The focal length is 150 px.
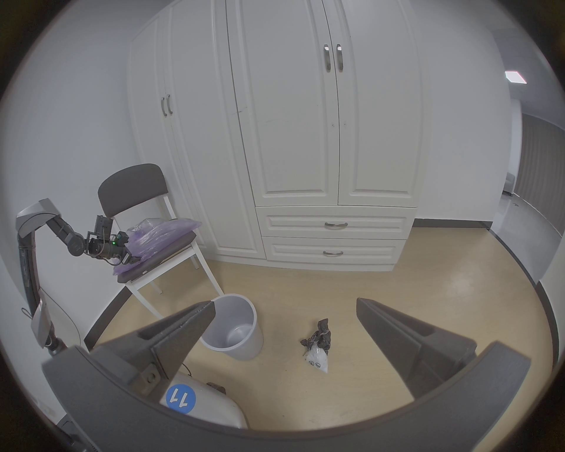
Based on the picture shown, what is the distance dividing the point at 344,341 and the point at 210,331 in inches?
22.39

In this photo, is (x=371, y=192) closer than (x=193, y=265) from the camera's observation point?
Yes

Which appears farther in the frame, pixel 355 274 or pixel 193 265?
pixel 193 265

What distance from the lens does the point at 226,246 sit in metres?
0.970

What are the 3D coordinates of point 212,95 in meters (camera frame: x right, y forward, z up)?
(-0.303, 0.499, 0.566)

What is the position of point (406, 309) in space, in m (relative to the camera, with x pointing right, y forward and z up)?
(0.647, 0.596, -0.430)

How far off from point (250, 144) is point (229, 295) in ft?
2.076

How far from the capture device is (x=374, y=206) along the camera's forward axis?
0.628 m

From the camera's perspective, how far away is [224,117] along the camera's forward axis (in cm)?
54.9

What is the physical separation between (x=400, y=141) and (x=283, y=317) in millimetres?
942

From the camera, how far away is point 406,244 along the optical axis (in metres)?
1.002

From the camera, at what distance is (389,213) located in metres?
0.626

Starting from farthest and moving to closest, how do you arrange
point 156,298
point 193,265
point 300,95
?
point 193,265
point 156,298
point 300,95

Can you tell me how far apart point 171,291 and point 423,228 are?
218.3 centimetres

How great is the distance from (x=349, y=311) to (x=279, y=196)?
662 mm

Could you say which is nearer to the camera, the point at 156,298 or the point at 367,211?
the point at 367,211

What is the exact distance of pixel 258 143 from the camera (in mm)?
592

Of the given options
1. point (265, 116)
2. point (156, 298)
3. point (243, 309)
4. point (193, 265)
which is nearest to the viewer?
point (265, 116)

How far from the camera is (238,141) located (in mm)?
599

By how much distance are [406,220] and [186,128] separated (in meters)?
1.175

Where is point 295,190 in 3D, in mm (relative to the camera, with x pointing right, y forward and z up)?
(59, 674, 161)

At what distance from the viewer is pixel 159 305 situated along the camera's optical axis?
754 mm

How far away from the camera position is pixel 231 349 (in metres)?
0.379
